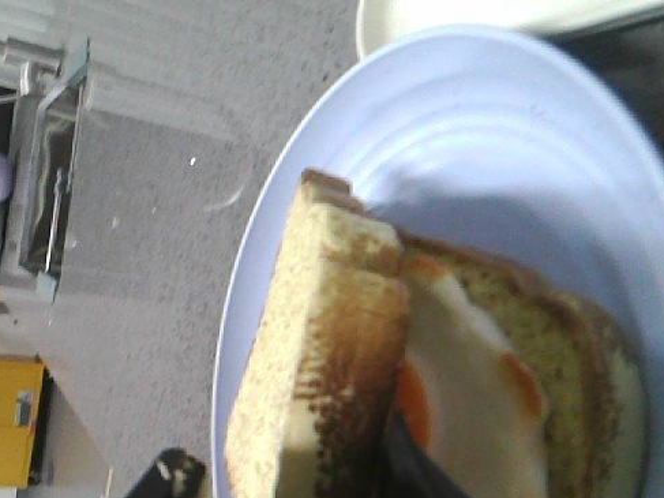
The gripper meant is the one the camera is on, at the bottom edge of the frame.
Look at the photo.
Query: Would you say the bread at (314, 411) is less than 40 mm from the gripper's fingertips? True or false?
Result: true
